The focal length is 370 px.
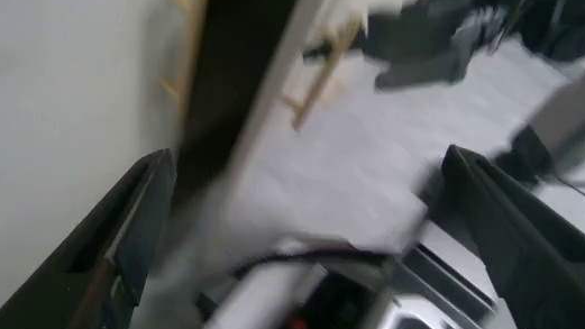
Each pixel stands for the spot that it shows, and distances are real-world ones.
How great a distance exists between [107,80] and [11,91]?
78 millimetres

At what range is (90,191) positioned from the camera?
40.6 cm

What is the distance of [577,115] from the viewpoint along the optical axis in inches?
19.38

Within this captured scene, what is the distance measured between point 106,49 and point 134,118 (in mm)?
101

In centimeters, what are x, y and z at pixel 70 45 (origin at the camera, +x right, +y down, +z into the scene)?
(-16.5, -8.8, 26.7)

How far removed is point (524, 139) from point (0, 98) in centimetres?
63.3

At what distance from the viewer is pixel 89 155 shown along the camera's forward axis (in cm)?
36.6

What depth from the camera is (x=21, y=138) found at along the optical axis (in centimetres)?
28.7

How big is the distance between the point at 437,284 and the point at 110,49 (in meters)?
0.472

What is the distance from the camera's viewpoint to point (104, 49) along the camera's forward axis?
11.59 inches

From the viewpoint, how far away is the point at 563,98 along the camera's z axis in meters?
0.516

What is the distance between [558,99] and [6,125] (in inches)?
25.41

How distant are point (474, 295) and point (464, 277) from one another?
2.5cm

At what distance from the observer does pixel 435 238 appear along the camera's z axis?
0.511 metres

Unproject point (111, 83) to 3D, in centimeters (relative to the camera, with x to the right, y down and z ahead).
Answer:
(-16.4, -7.3, 32.6)

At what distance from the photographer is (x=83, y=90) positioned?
30.5cm

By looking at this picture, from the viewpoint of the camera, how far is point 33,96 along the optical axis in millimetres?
269

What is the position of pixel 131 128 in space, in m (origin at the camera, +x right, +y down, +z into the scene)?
(-0.175, -0.039, 0.392)
